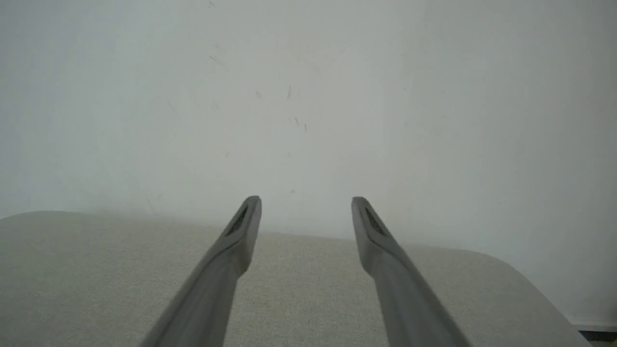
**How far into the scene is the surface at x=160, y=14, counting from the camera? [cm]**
45.5cm

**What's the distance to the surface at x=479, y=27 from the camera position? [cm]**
42.7cm

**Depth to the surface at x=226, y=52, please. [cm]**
47.6cm

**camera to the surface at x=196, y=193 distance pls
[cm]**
57.1cm

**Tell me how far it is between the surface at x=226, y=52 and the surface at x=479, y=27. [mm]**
485mm

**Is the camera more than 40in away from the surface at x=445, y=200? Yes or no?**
No

